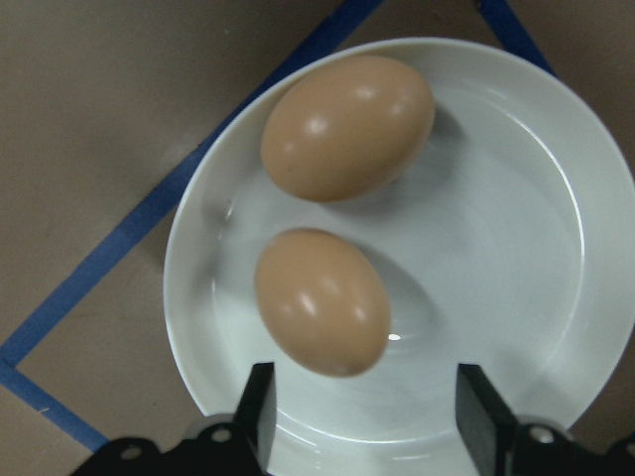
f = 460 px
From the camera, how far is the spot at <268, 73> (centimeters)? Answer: about 16.6 centimeters
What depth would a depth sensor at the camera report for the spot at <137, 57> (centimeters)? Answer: about 16.1 centimeters
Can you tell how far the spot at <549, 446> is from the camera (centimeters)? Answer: about 9.9 centimeters
